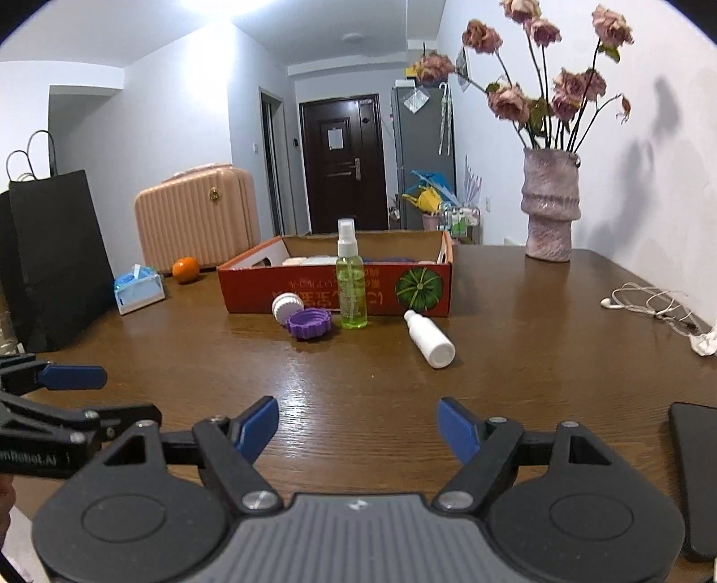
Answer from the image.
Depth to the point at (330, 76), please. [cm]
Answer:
Looks like 395.8 cm.
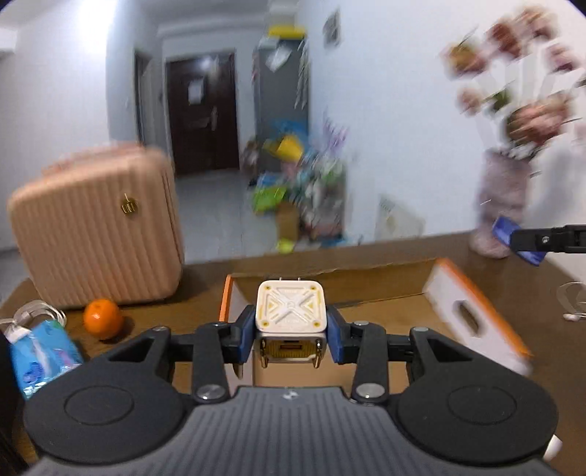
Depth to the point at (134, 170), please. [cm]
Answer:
Looks like 31.4 cm.
